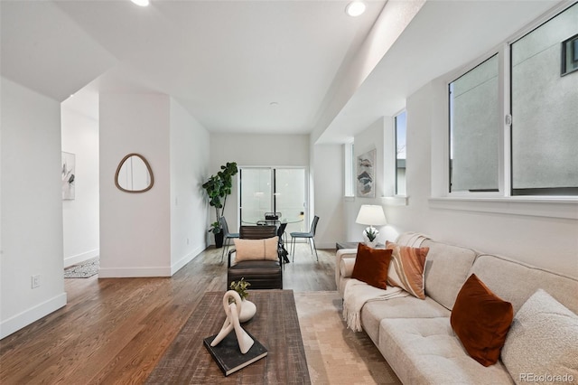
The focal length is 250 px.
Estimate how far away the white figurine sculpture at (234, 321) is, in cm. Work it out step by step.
Edge pixels: (231, 290), (216, 345)
Actual span ≈ 30.9 cm
Span in pixels = √((231 − 216)² + (345 − 290)²) = 57 px
Depth = focal length × actual span / span in pixels = 250 × 30.9 / 57 = 135.5 cm
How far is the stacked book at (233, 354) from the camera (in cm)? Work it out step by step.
Edge pixels: (213, 359), (255, 338)
Actual span ≈ 24.2 cm
Span in pixels = √((255 − 213)² + (359 − 338)²) = 47 px
Depth = focal length × actual span / span in pixels = 250 × 24.2 / 47 = 128.7 cm
